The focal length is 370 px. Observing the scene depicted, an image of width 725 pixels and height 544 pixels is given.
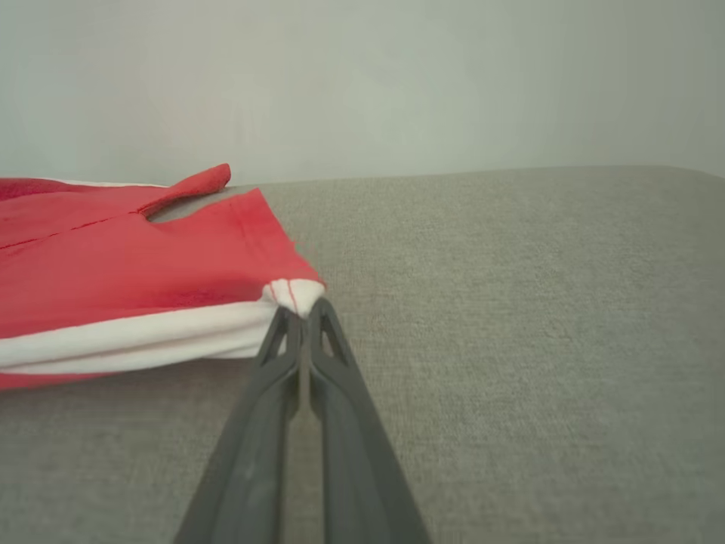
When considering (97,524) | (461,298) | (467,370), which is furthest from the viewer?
(461,298)

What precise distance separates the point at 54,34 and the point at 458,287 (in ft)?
1.507

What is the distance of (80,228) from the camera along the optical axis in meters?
0.223

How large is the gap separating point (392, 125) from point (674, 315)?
1.040 ft

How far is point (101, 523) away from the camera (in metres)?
0.100

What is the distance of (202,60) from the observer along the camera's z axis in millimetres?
358

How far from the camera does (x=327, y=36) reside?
0.356m

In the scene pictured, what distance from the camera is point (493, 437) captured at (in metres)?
0.127

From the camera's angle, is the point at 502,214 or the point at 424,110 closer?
the point at 502,214

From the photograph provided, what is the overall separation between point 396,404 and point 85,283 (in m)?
0.156

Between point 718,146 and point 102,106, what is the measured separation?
0.689 m

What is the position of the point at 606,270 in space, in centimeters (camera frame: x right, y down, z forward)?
(11.8, -0.1, 19.4)

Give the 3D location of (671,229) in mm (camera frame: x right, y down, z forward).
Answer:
(177, -25, 229)

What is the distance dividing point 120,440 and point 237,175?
14.61 inches

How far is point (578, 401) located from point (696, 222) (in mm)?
176

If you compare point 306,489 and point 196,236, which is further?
point 196,236

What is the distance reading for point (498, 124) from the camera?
16.50 inches

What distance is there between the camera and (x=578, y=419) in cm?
13.3

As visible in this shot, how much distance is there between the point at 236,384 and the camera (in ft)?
0.446

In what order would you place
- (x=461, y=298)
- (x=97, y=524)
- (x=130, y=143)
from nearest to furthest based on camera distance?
(x=97, y=524), (x=461, y=298), (x=130, y=143)

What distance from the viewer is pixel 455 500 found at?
0.112m

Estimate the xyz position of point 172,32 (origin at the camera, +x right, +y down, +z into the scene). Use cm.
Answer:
(-18.6, -23.8, 34.0)

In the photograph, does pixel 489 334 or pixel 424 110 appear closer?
pixel 489 334
